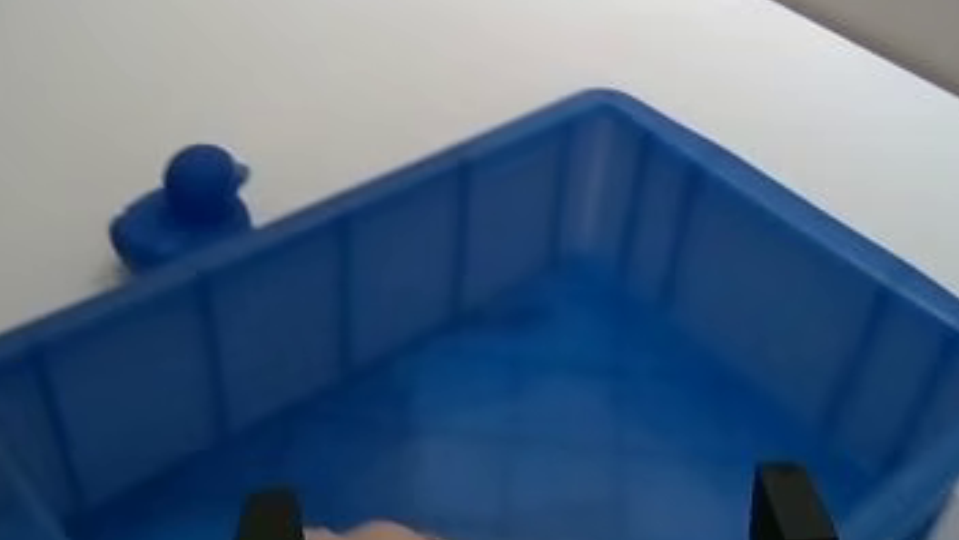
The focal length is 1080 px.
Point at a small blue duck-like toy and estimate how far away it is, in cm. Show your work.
Location: (181, 214)
Edges: (109, 233), (247, 176)
Span in the image = √((247 - 109)² + (233 - 176)²) = 149 px
Real span ≈ 5.3 cm
Depth = focal length · real span / span in the image = 1080 · 5.3 / 149 = 38.4 cm
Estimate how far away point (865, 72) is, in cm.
55.3
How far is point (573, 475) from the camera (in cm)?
33.9
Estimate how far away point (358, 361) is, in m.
0.359
